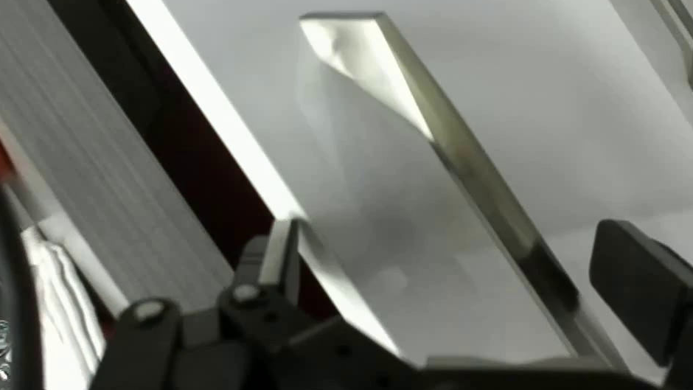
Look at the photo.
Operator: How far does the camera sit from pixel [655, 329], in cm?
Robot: 13.3 cm
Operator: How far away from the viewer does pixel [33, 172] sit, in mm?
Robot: 199 mm
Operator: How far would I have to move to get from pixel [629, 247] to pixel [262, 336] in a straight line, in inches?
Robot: 4.0 in
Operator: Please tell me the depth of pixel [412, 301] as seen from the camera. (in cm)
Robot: 15.9 cm
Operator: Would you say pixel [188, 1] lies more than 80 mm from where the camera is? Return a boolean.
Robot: true
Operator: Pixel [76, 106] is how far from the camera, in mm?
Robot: 203 mm
